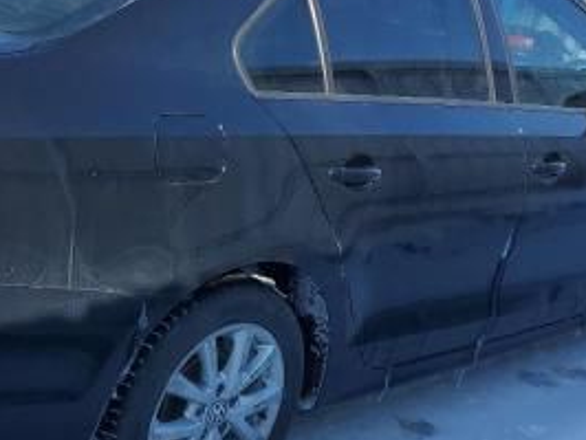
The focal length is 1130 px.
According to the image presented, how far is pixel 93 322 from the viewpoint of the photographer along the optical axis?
2.49m

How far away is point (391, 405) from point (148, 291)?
1.69 metres

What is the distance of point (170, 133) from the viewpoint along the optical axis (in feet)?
8.56

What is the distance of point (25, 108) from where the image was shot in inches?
92.2

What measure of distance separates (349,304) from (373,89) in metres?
0.62

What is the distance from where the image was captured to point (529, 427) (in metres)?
4.09

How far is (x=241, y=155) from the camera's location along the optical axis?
2.77 m

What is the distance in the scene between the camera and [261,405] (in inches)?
121

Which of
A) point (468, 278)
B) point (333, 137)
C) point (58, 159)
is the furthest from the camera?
point (468, 278)

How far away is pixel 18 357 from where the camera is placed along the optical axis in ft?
7.85

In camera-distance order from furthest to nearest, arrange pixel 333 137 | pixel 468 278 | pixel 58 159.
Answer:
1. pixel 468 278
2. pixel 333 137
3. pixel 58 159

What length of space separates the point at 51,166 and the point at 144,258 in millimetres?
336

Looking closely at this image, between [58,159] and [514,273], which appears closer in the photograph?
[58,159]

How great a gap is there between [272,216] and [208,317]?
307 mm

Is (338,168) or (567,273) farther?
(567,273)

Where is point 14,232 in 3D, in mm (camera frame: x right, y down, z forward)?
(-584, 26, 2317)

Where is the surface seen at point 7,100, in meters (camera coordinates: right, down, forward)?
(-0.60, -0.25, 2.32)

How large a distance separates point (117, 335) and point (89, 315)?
111 mm

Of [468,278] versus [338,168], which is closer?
[338,168]

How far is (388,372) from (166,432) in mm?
920

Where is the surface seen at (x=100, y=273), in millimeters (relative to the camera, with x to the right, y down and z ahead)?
(-429, 121, 2481)

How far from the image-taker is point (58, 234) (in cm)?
239

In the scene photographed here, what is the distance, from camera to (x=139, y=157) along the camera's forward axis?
253 cm
